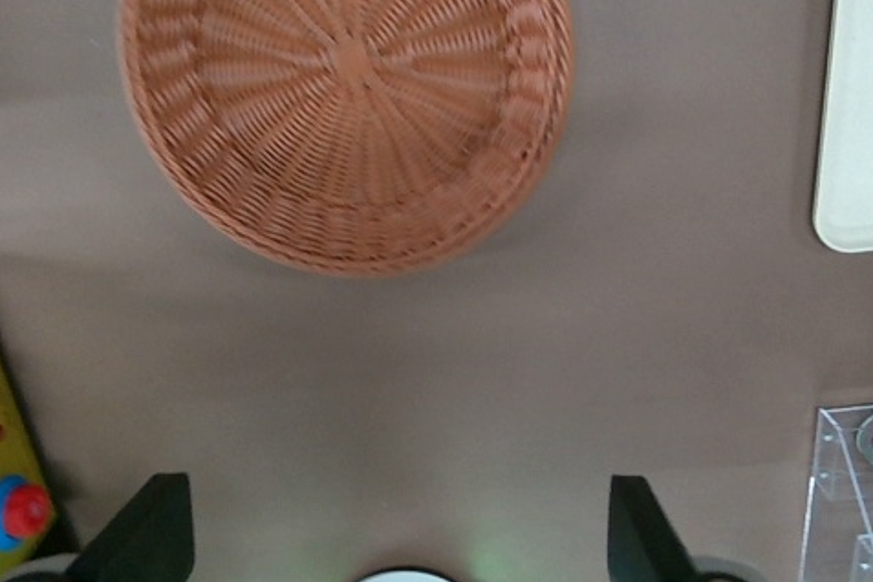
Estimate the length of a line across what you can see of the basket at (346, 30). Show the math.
Actual size ≈ 28.7 cm
Opposite edges: (121, 43), (570, 43)
Apparent size = 570 - 121 = 449 px
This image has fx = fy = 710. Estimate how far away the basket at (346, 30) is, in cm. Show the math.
Distance from the camera = focal length × actual size / apparent size = 710 × 28.7 / 449 = 45.4 cm
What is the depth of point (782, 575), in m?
0.706
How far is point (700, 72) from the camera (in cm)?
51.8
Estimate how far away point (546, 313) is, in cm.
59.1
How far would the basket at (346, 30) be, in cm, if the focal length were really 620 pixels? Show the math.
Distance from the camera = focal length × actual size / apparent size = 620 × 28.7 / 449 = 39.6 cm
